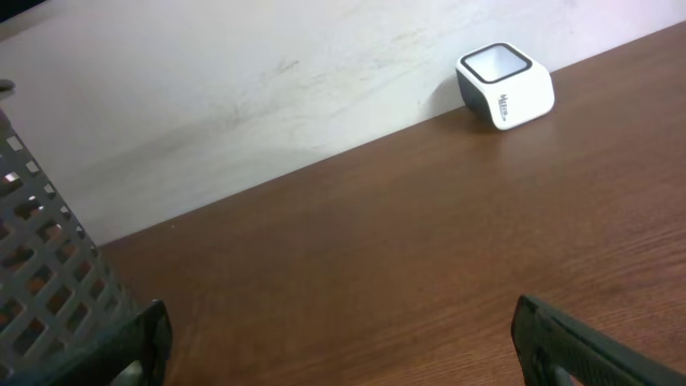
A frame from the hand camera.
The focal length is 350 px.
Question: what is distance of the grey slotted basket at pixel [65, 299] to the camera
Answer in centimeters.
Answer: Roughly 28.6 cm

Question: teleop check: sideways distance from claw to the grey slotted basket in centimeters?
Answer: Left 23.1 cm

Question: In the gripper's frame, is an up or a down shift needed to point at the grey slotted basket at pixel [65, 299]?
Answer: Down

